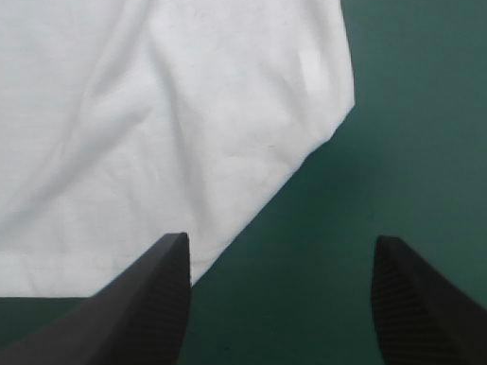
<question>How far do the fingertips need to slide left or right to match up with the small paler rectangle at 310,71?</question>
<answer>right: 1.5 centimeters</answer>
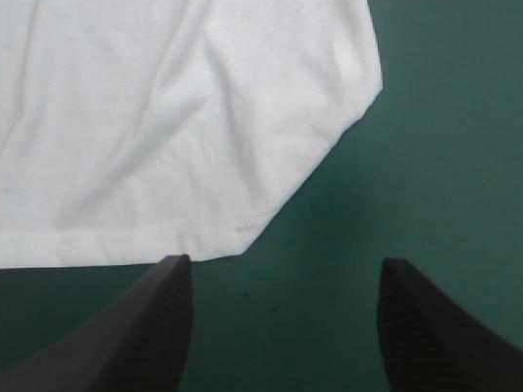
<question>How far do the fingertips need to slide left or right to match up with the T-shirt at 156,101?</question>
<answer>left: 7.5 centimeters</answer>
